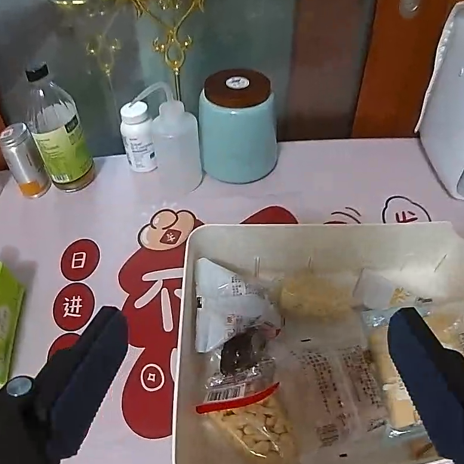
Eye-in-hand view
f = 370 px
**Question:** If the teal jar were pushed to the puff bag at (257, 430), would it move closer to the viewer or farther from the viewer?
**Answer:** closer

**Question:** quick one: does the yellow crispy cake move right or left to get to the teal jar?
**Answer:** left

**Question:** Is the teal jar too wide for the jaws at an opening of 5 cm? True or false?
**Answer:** true

